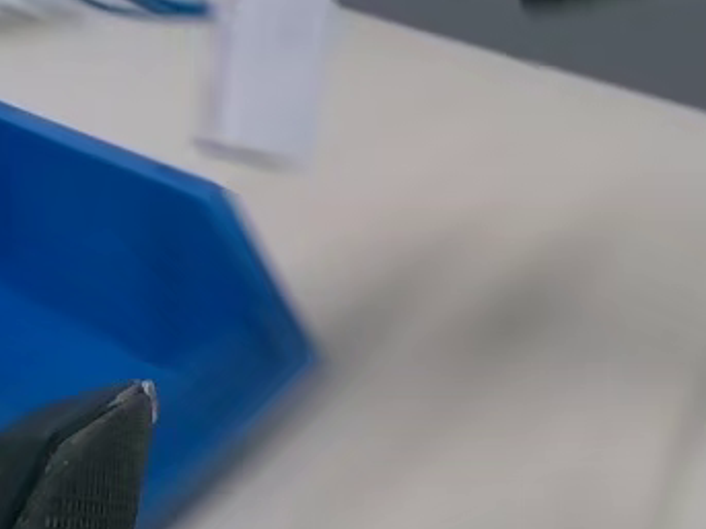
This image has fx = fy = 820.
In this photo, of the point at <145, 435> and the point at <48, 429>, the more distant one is the point at <145, 435>.
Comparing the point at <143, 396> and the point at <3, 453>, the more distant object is the point at <143, 396>.
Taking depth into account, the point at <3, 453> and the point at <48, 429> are six millimetres apart.
